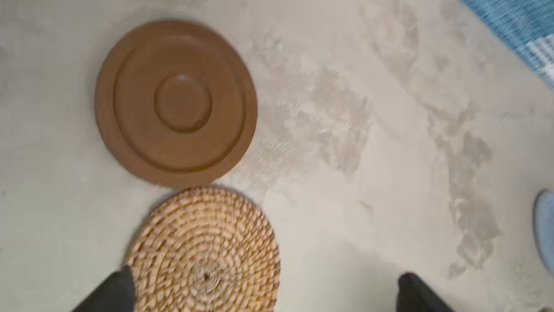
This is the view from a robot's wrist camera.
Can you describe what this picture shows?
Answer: A view from above of a round brown disc and a round woven mat on a mottled pale surface, with a bit of blue cloth in one corner and dark gripper tips at the bottom edge.
Lateral offset direction of the brown coaster near [177, 102] relative to the TCP: left or right?
Answer: left
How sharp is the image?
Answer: Somewhat soft and blurry
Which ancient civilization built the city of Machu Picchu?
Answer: The Inca
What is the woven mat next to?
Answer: It is next to the smooth brown disc.
Compute the distance along the gripper's forward axis from the finger tips to the brown coaster near [177, 102]. Give it in inches.
Answer: 5.5
